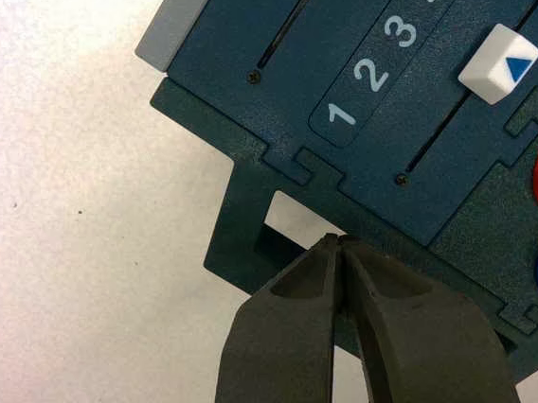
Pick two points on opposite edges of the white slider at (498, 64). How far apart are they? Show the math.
Actual span: about 1.4 cm
Opposite edges: (478, 49), (520, 81)
Span in the image = sqrt((520 - 478)^2 + (81 - 49)^2) = 53 px
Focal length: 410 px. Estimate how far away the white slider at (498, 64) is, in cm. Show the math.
Depth = focal length * actual span / span in the image = 410 * 1.4 / 53 = 10.8 cm
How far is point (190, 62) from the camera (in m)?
0.11
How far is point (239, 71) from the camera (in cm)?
11.1
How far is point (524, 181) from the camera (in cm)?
12.8
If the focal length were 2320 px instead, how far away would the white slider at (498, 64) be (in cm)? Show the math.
Depth = focal length * actual span / span in the image = 2320 * 1.4 / 53 = 61.3 cm
